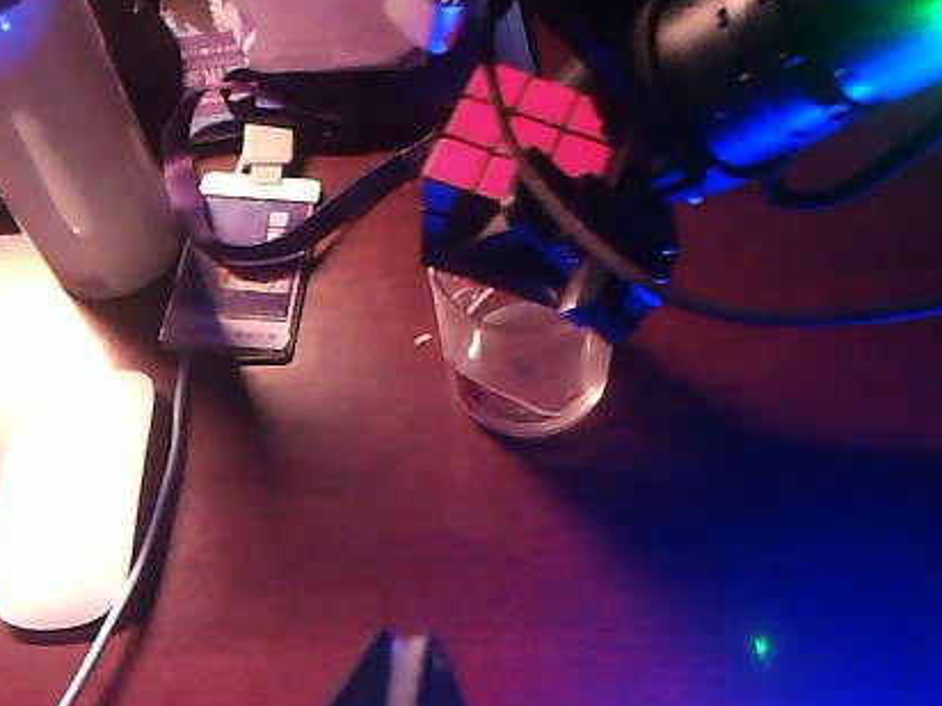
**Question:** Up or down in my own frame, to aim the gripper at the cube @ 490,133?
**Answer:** down

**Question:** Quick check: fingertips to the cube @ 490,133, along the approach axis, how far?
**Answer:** roughly 26 cm

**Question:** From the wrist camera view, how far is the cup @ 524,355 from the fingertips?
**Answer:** roughly 31 cm

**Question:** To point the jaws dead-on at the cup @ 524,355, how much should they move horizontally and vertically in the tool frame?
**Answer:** right: 1 cm / down: 16 cm

